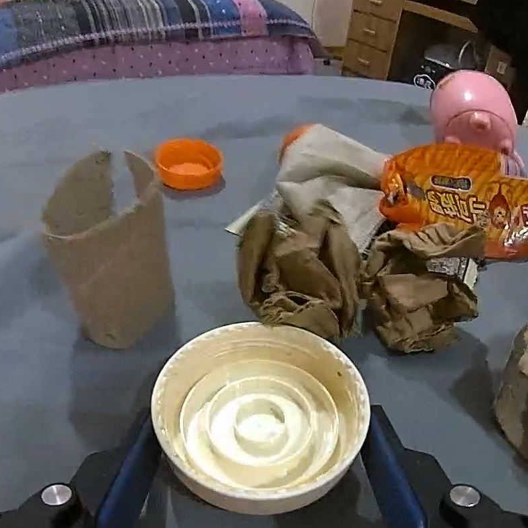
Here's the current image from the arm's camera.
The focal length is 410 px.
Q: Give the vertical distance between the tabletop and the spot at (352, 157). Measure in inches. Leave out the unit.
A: 1.2
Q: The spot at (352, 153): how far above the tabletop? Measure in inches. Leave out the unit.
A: 1.3
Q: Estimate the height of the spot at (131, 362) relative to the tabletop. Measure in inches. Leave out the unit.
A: 0.0
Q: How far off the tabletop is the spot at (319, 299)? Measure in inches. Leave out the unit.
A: 1.2
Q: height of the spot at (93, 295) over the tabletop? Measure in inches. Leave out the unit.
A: 1.0
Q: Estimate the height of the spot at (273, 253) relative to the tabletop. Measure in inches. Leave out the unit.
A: 1.5
